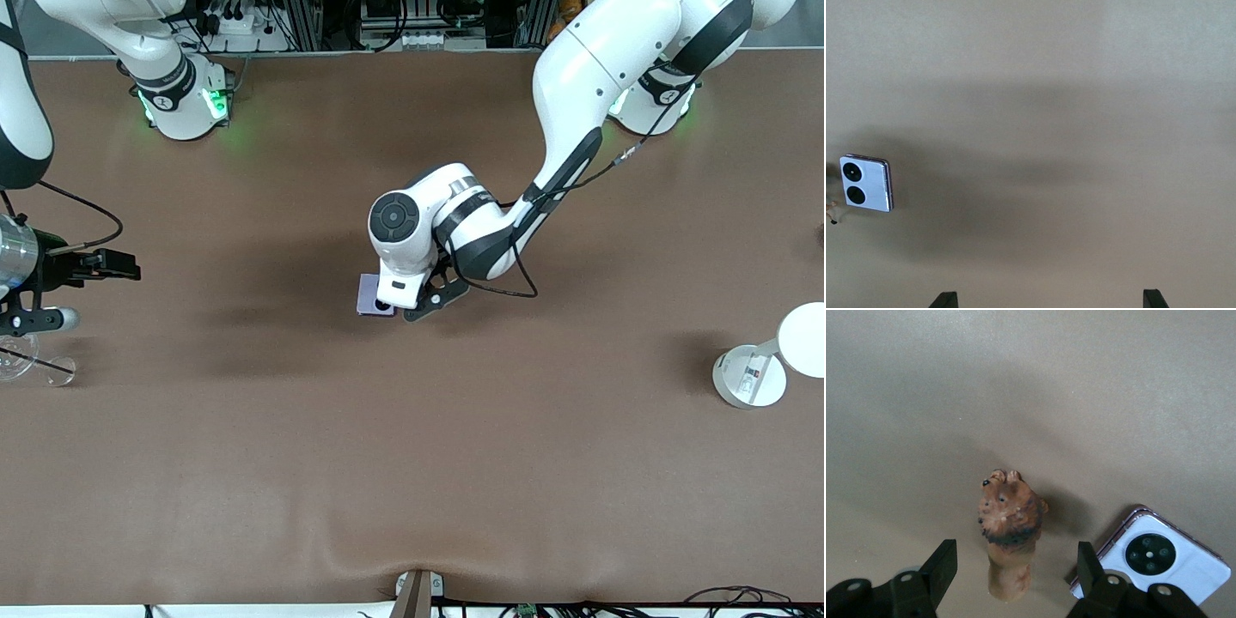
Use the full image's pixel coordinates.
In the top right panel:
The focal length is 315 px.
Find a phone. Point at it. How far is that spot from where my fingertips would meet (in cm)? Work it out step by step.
Where the fingertips would meet: at (1050, 295), depth ≈ 16.4 cm
Phone: at (867, 184), depth ≈ 48.9 cm
Ahead = object depth - fingertip depth = 48.9 - 16.4 = 32.5 cm
Right of the fingertips ≈ -31.1 cm
Down from the fingertips ≈ -5.5 cm
Straight-line distance = sqrt(ahead^2 + right^2 + down^2) = sqrt(32.5^2 + (-31.1)^2 + (-5.5)^2) = 45.3 cm
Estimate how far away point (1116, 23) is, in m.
0.374
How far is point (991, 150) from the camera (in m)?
0.456
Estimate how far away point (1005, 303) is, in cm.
55.6
